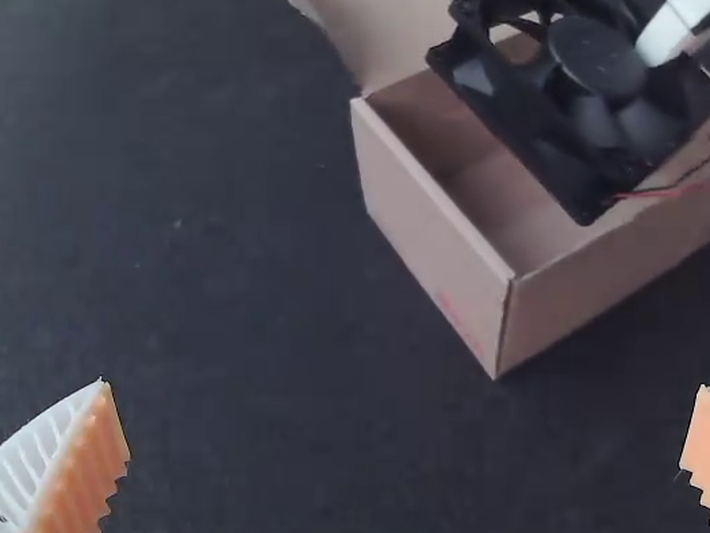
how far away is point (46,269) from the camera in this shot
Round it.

42 centimeters or so.

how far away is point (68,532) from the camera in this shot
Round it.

10 centimeters or so.

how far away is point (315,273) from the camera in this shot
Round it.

40 centimeters or so.

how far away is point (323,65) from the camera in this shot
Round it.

50 centimeters or so.

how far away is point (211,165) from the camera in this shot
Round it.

46 centimeters or so.

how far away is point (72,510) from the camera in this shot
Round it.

10 centimeters or so.

